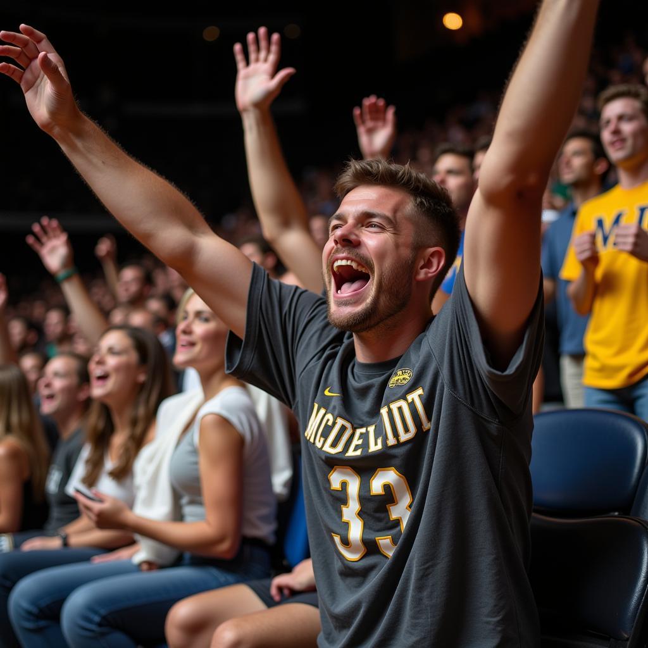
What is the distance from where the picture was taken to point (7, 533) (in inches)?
141

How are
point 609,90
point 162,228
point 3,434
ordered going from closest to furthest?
point 162,228 → point 609,90 → point 3,434

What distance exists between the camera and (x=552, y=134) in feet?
3.95

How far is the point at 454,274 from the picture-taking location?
2816mm

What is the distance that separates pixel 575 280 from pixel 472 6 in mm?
10986

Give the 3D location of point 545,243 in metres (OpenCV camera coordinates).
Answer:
(0.99, -0.36, 3.67)

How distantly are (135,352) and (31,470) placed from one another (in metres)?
0.91

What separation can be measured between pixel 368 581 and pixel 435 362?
16.8 inches

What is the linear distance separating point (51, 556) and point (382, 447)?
1983 millimetres

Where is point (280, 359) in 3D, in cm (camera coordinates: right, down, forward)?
(-10, 8, 185)

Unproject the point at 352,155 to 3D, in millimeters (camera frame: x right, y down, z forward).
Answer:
(69, -400, 1958)

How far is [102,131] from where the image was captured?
6.08ft

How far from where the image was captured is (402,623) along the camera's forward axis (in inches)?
56.9

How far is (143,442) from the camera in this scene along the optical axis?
3.17 meters

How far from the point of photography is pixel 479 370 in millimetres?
1376

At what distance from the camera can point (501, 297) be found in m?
1.32

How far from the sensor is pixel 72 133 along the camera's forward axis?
1788mm

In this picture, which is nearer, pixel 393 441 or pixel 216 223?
pixel 393 441

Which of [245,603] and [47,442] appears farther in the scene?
[47,442]

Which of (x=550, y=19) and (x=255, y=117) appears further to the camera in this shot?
(x=255, y=117)

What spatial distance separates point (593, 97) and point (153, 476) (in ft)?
19.3

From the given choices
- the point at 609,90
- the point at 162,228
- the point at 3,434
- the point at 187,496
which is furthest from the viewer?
the point at 3,434

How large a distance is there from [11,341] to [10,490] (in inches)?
40.0
